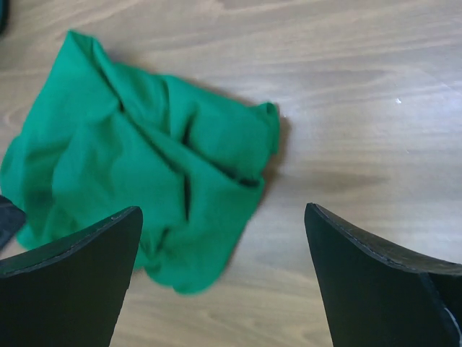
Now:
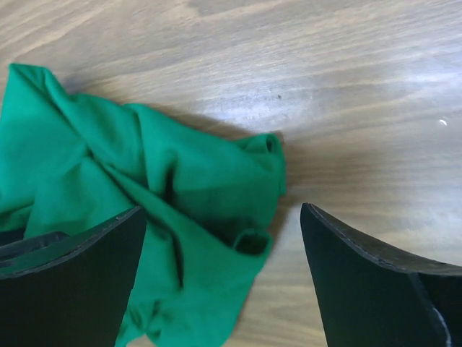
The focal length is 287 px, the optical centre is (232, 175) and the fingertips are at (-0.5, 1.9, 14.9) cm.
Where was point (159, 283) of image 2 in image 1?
[170, 212]
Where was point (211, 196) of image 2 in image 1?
[220, 141]
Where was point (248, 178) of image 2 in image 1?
[250, 129]
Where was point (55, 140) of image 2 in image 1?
[94, 95]
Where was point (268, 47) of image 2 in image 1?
[275, 37]
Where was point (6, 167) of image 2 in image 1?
[50, 113]
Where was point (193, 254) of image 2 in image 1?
[199, 191]
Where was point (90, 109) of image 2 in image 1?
[127, 74]
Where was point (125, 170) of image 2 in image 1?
[152, 122]
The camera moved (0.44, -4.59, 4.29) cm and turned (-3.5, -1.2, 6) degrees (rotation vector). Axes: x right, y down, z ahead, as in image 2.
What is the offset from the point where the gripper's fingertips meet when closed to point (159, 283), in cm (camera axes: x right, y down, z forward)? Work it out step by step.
Same point in image 1: (170, 212)
Lens distortion: small
With the camera's turn undone = (170, 212) rotated by (3.5, 1.2, -6) degrees = (180, 200)
Shift in y = 200 - 283 = -83 px
Pixels from centre = 200 - 175 = 25 px
Depth = (focal length * move down - pixels from centre * move ahead) / shift = (287 * (-4.59) - 25 * 4.29) / (-83) = (-1317.33 - 107.25) / (-83) = -1424.58 / (-83) = 17.2 cm
Right of the camera = (x - centre x) * depth / focal length = (159 - 232) * 17.2 / 287 = -4.4 cm
Down from the camera = (y - centre y) * depth / focal length = (283 - 175) * 17.2 / 287 = 6.5 cm
Offset = (right, down, depth) - fingertips = (-4.4, 6.5, 17.2) - (-0.5, 1.9, 14.9) = (-3.9, 4.6, 2.3) cm
Between the fingers? no
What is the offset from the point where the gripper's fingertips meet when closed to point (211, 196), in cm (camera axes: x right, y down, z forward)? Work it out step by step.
Same point in image 1: (220, 141)
Lens distortion: small
With the camera's turn undone = (220, 141) rotated by (3.5, 1.2, -6) degrees = (221, 124)
Shift in y = 124 - 196 = -72 px
Pixels from centre = 124 - 175 = -51 px
Depth = (focal length * move down - pixels from centre * move ahead) / shift = (287 * (-4.59) - (-51) * 4.29) / (-72) = (-1317.33 - (-218.79)) / (-72) = -1098.54 / (-72) = 15.3 cm
Right of the camera = (x - centre x) * depth / focal length = (211 - 232) * 15.3 / 287 = -1.1 cm
Down from the camera = (y - centre y) * depth / focal length = (196 - 175) * 15.3 / 287 = 1.1 cm
Offset = (right, down, depth) - fingertips = (-1.1, 1.1, 15.3) - (-0.5, 1.9, 14.9) = (-0.6, -0.8, 0.4) cm
Between the fingers? maybe
